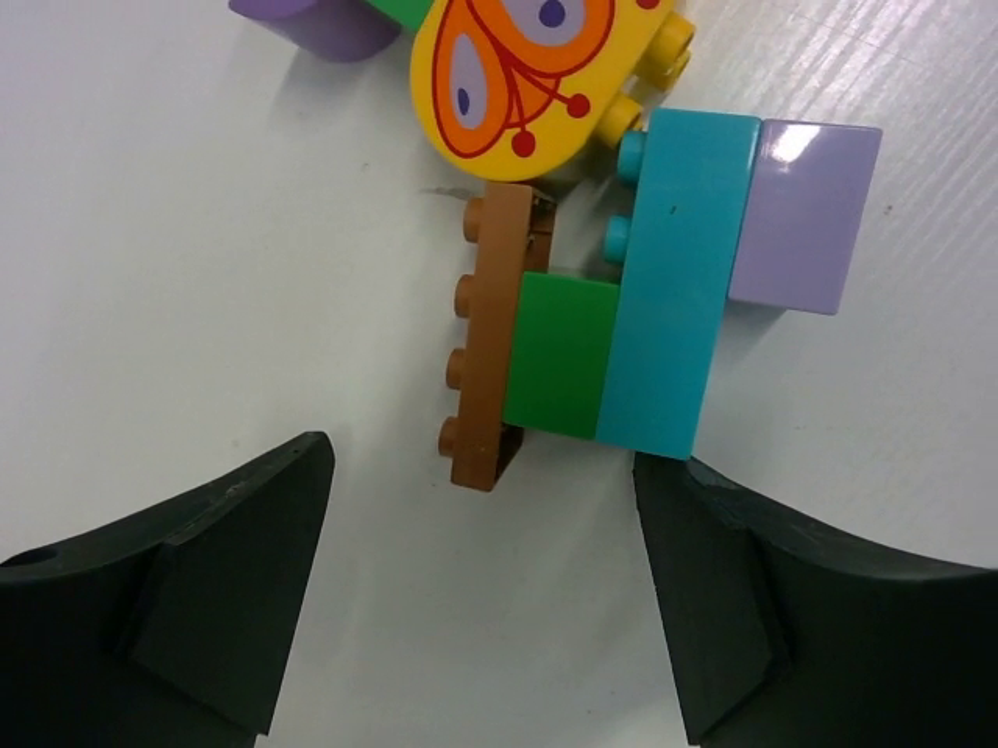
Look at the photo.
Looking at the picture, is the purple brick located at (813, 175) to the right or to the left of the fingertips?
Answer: Right
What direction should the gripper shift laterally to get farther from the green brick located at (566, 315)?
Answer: Left
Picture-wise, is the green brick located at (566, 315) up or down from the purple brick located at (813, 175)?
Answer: Down
